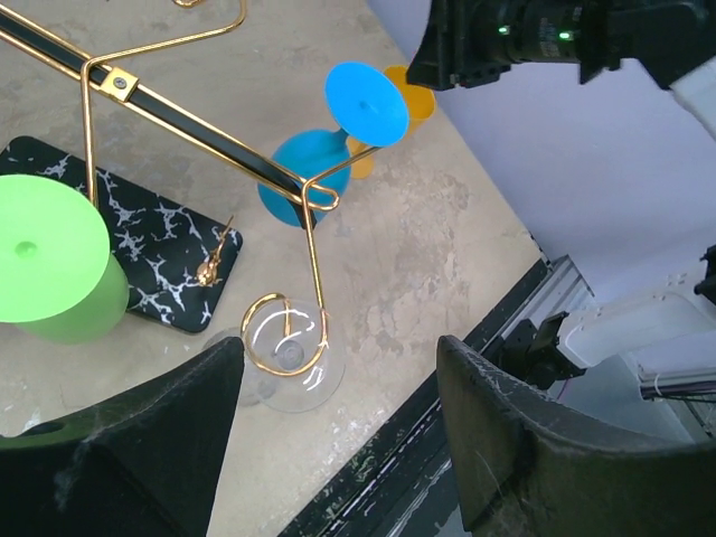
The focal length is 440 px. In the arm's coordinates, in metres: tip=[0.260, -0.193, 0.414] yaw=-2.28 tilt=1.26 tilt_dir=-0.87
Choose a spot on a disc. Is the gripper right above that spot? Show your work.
Disc: pixel (53, 232)
Where the gripper would land: (191, 418)
Gap right in the picture ≈ -0.113 m
Gap up in the picture ≈ 0.070 m
Picture right, in the arm's axes = (cos(yaw), sin(yaw)) = (cos(-2.28), sin(-2.28)) = (-0.651, -0.759)
Picture up, in the arm's axes = (-sin(yaw), cos(yaw)) = (0.759, -0.651)
Move = gap right × picture right + gap up × picture up = -0.113 × (-0.651, -0.759) + 0.070 × (0.759, -0.651) = (0.127, 0.040) m
Target = tip + move = (0.260, -0.193) + (0.127, 0.040) = (0.387, -0.153) m
Length of the move = √(0.127² + 0.040²) = 0.133 m
Lined up (within 0.02 m)? 0.133 ≥ 0.02, so no
